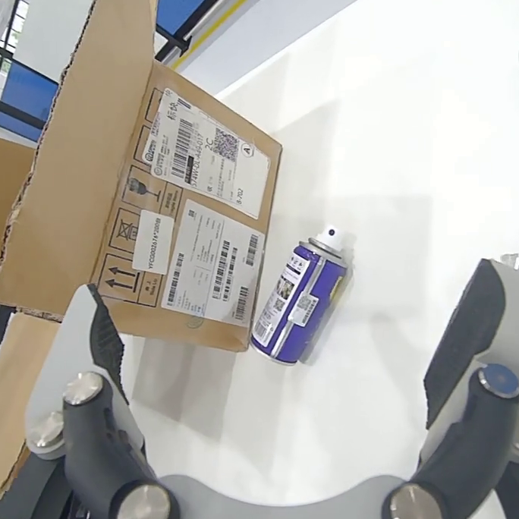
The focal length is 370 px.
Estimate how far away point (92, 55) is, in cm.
19.9
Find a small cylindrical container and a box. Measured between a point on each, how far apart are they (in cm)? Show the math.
Small cylindrical container: pixel (290, 321), depth ~ 28.2 cm
Box: pixel (148, 187), depth ~ 30.4 cm
Offset across the image ~ 15.9 cm
Depth offset = 30.4 - 28.2 = 2.2 cm
Total distance = sqrt(offset across the image**2 + depth offset**2) = sqrt(15.9**2 + 2.2**2) = 16.1 cm
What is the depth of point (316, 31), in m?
0.45
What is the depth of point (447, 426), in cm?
7.1
